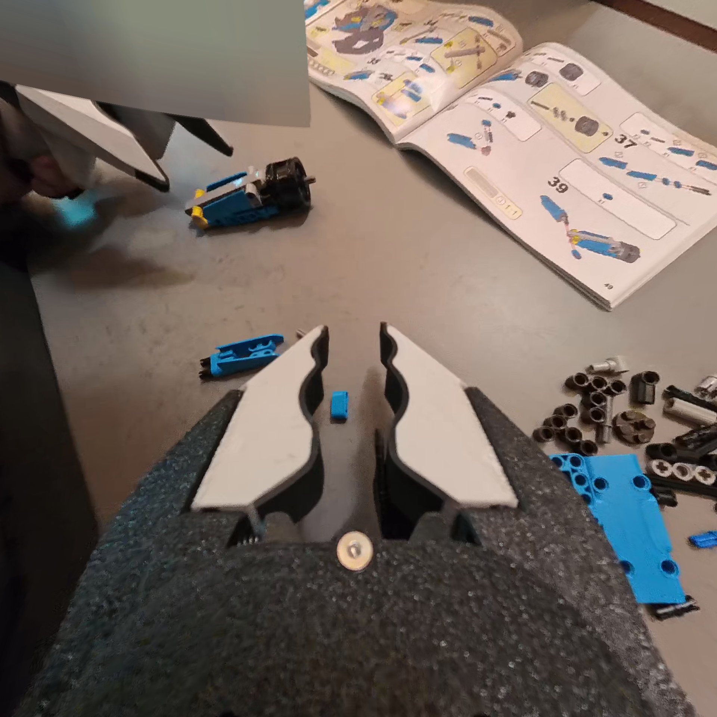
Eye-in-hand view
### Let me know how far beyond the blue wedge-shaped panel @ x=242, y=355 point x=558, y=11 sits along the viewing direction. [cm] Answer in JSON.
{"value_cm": 5.4}

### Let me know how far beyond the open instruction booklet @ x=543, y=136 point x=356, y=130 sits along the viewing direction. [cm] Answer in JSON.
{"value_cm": 4.2}

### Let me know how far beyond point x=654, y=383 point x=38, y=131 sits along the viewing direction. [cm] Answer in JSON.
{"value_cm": 2.3}

